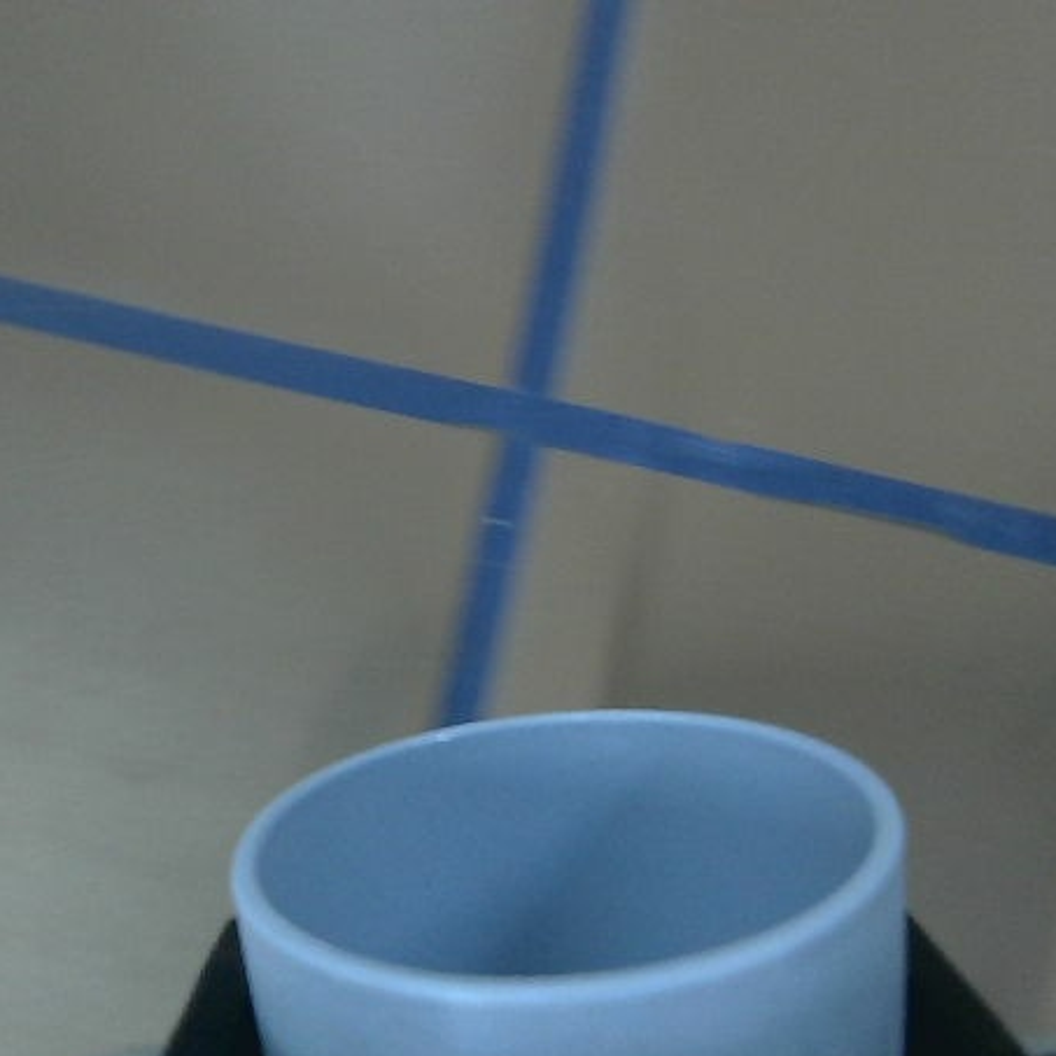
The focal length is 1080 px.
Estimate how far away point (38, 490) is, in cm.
22.9
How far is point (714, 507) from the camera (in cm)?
22.2
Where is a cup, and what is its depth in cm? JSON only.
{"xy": [579, 914], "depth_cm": 15.7}
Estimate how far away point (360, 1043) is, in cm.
10.1
